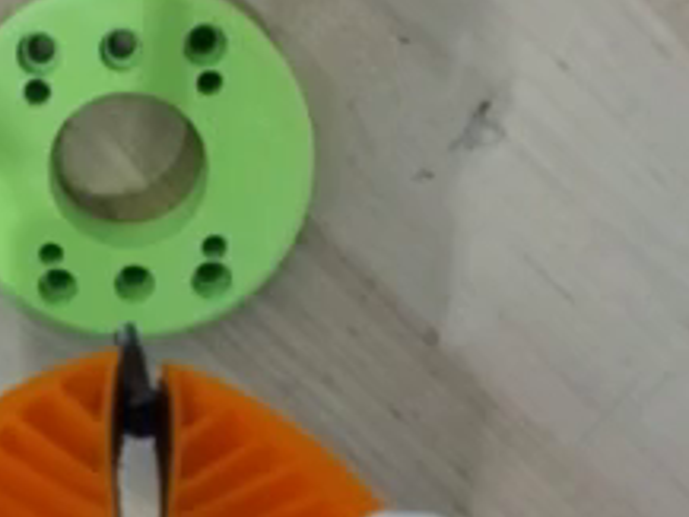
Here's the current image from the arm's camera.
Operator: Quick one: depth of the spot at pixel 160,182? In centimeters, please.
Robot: Approximately 29.1 cm
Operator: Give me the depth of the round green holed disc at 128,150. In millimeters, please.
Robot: Approximately 287 mm
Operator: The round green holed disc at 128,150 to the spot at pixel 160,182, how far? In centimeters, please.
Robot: Approximately 1.1 cm
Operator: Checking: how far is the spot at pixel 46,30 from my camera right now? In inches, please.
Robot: Approximately 10.2 in
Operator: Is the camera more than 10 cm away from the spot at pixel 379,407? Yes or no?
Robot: Yes
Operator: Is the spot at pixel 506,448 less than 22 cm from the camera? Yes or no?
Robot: No
